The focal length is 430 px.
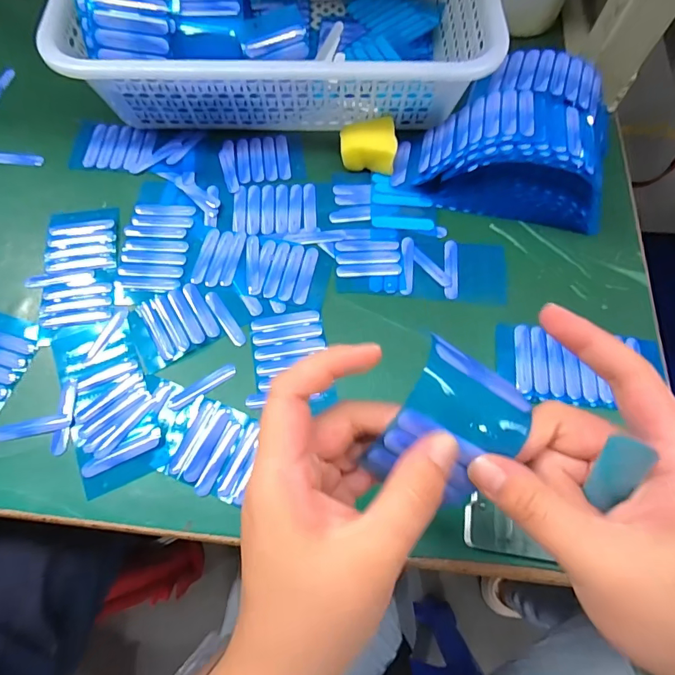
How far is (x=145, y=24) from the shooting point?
0.32 m

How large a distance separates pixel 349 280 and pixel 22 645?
1.489ft

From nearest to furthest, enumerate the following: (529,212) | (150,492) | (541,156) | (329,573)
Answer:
(329,573) → (150,492) → (541,156) → (529,212)

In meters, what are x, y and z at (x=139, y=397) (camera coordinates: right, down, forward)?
(-0.139, 0.042, 0.303)

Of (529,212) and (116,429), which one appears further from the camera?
(529,212)

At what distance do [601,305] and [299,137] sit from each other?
29.4cm

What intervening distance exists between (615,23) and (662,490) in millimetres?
380

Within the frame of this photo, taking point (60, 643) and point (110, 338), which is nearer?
point (110, 338)

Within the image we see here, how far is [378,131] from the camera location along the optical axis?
1.216ft

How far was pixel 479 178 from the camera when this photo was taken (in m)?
0.35

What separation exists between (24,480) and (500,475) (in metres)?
0.29

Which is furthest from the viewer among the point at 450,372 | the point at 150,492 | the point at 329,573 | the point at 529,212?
the point at 529,212

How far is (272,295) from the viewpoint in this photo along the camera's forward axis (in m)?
0.33

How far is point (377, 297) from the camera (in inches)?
13.10

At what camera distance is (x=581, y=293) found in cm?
33.6

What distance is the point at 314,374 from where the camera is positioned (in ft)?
0.55

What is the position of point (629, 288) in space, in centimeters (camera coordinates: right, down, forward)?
(23.1, -3.9, 34.0)

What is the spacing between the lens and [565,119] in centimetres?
31.8

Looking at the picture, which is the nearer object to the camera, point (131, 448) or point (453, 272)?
point (131, 448)

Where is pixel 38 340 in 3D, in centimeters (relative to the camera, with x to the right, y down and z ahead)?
(-21.9, 0.2, 31.4)

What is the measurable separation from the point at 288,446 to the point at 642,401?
13.7cm

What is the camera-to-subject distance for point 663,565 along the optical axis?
5.85 inches

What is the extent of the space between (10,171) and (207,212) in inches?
7.27
